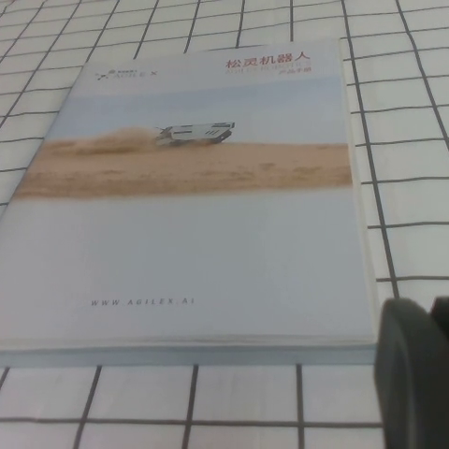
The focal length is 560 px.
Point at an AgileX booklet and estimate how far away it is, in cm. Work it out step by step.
Position in the image: (181, 226)
Opposite edges: (9, 205), (359, 201)
Apparent span = √((359 - 9)² + (205 - 201)²) = 350 px
Actual span ≈ 22.3 cm
Distance from the camera = focal length × actual span / apparent span = 560 × 22.3 / 350 = 35.7 cm
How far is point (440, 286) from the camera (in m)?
0.281
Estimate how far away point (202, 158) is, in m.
0.379
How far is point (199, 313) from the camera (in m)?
0.281
